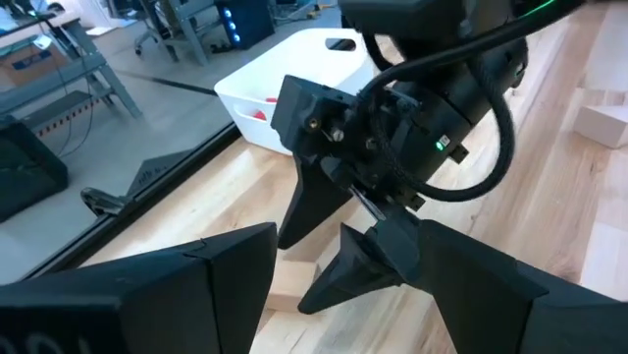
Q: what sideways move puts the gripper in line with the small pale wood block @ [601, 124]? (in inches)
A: 10.1 inches right
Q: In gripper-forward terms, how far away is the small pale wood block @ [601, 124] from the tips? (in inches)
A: 8.0 inches
